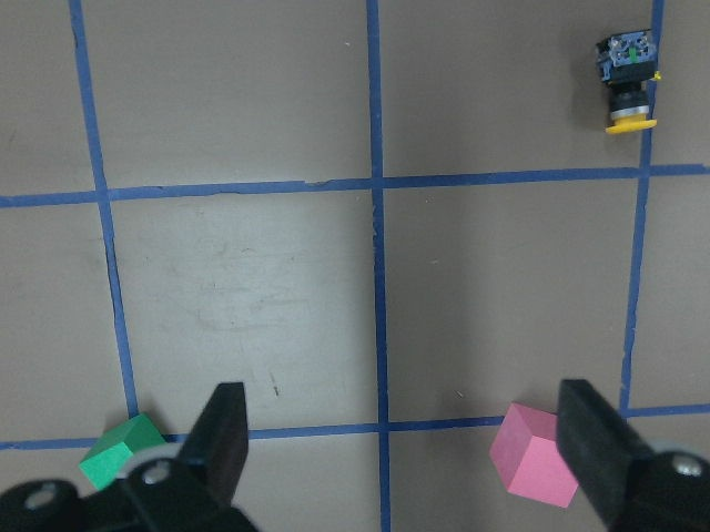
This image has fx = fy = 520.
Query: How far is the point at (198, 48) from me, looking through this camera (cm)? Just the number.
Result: 42.8
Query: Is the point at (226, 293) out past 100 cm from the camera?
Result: No
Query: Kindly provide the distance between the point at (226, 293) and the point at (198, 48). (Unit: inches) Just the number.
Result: 8.3
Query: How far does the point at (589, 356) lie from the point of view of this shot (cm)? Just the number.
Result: 50.2
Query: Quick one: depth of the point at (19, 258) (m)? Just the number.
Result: 0.461
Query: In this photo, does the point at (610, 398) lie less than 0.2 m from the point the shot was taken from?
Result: No
